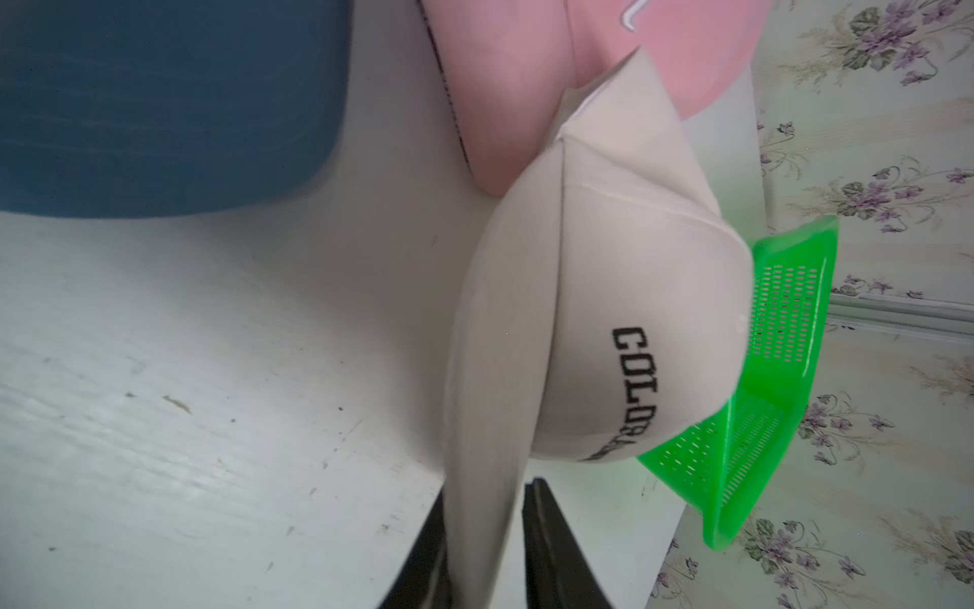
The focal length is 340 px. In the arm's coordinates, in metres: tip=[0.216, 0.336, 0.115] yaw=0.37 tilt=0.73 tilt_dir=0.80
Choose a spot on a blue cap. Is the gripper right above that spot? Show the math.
Blue cap: at (170, 106)
Going straight down, the gripper lands at: (365, 377)
Error right in the picture ≈ -0.060 m
Error up in the picture ≈ 0.099 m
Picture right, in the arm's axes = (cos(yaw), sin(yaw)) = (cos(0.37), sin(0.37)) = (0.932, 0.362)
Picture up, in the arm's axes = (-sin(yaw), cos(yaw)) = (-0.362, 0.932)
Move = error right × picture right + error up × picture up = -0.060 × (0.932, 0.362) + 0.099 × (-0.362, 0.932) = (-0.092, 0.071) m
Goal = tip + move = (0.216, 0.336) + (-0.092, 0.071) = (0.124, 0.407) m
Length of the move = √((-0.092)² + 0.071²) = 0.116 m
Lined up (within 0.02 m)? 0.116 ≥ 0.02, so no
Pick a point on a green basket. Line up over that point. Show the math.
Green basket: at (718, 462)
Going straight down, the gripper lands at: (365, 377)
Error right in the picture ≈ 0.239 m
Error up in the picture ≈ -0.096 m
Picture right, in the arm's axes = (cos(yaw), sin(yaw)) = (cos(0.37), sin(0.37)) = (0.932, 0.362)
Picture up, in the arm's axes = (-sin(yaw), cos(yaw)) = (-0.362, 0.932)
Move = error right × picture right + error up × picture up = 0.239 × (0.932, 0.362) + (-0.096) × (-0.362, 0.932) = (0.258, -0.003) m
Goal = tip + move = (0.216, 0.336) + (0.258, -0.003) = (0.474, 0.333) m
Length of the move = √(0.258² + (-0.003)²) = 0.258 m
Lined up before the move (within 0.02 m)? 0.258 ≥ 0.02, so no
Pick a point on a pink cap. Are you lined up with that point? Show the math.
Pink cap: at (519, 52)
Going straight down, the gripper lands at: (365, 377)
Error right in the picture ≈ 0.063 m
Error up in the picture ≈ 0.144 m
Picture right, in the arm's axes = (cos(yaw), sin(yaw)) = (cos(0.37), sin(0.37)) = (0.932, 0.362)
Picture up, in the arm's axes = (-sin(yaw), cos(yaw)) = (-0.362, 0.932)
Move = error right × picture right + error up × picture up = 0.063 × (0.932, 0.362) + 0.144 × (-0.362, 0.932) = (0.007, 0.157) m
Goal = tip + move = (0.216, 0.336) + (0.007, 0.157) = (0.223, 0.493) m
Length of the move = √(0.007² + 0.157²) = 0.157 m
Lined up (within 0.02 m)? 0.157 ≥ 0.02, so no
